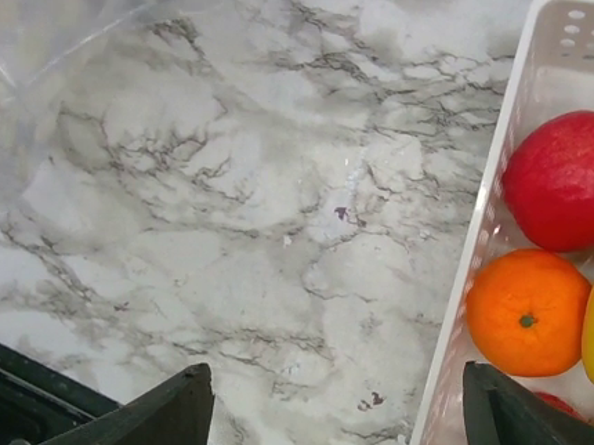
**Question:** Measured horizontally, which side edge of the photo is a longer distance from the orange located at (527, 300): left or right?
**Answer:** Left

**Question:** Seen from the wrist camera, if a straight sideways move brings the gripper against the orange located at (527, 300), which side of the orange located at (527, 300), left or right, gets touched?
**Answer:** Left

**Question:** If an object at the centre and the food located at (572, 184) were listed from right to left, would the food located at (572, 184) be listed before or after the centre object?
**Answer:** Before

**Question:** To centre the food located at (572, 184) in view, should the wrist camera pan left or right?
**Answer:** Right

